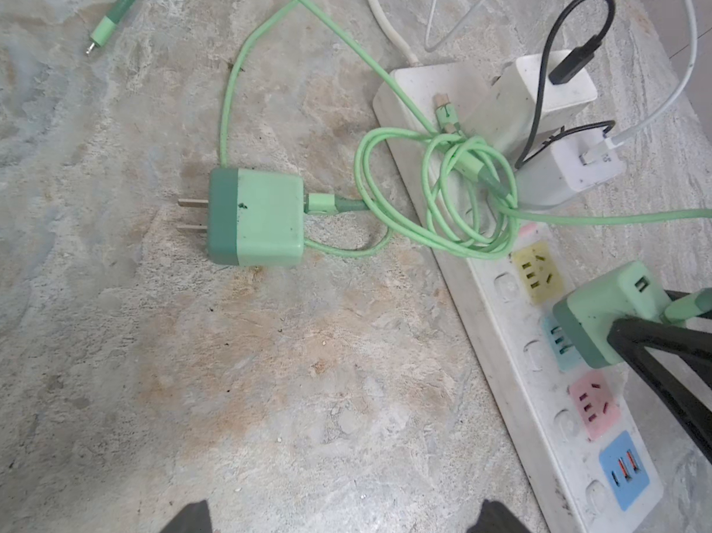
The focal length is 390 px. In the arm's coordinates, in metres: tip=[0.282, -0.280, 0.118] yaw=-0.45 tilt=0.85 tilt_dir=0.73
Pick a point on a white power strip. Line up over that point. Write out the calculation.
White power strip: pixel (595, 482)
Where the gripper would land: (261, 467)
Error right in the picture ≈ 0.202 m
Error up in the picture ≈ -0.016 m
Picture right, in the arm's axes = (cos(yaw), sin(yaw)) = (cos(-0.45), sin(-0.45)) = (0.900, -0.435)
Picture up, in the arm's axes = (-sin(yaw), cos(yaw)) = (0.435, 0.900)
Move = error right * picture right + error up * picture up = 0.202 * (0.900, -0.435) + (-0.016) * (0.435, 0.900) = (0.175, -0.102) m
New position = tip + move = (0.282, -0.280) + (0.175, -0.102) = (0.457, -0.382) m
Distance to move = sqrt(0.175^2 + (-0.102)^2) = 0.203 m
Lined up before the move (within 0.02 m)? 0.203 >= 0.02, so no
